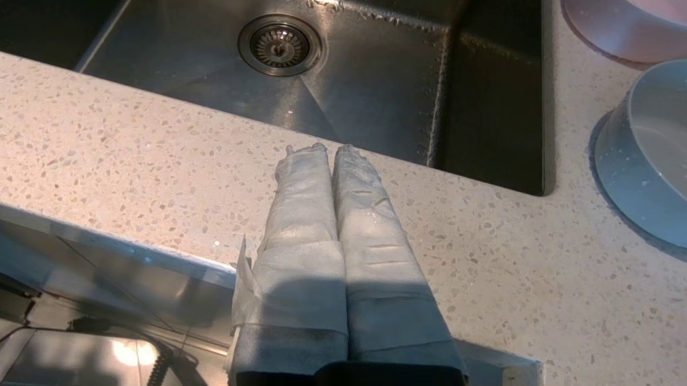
If the gripper fingers can only open to 50 millimeters, is the drain narrow enough to fit between them?
A: Yes
B: No
B: No
Pick the drain as your reference: is the grey bowl at [670, 115] to the left or to the right in the frame?
A: left
B: right
B: right
The drain is where the grey bowl at [670, 115] needs to go. Does it have to move closer to the camera or farther from the camera?
A: closer
B: farther
B: farther
To get to the drain, does the grey bowl at [670, 115] need to travel up or down in the frame?
A: down
B: up
B: up
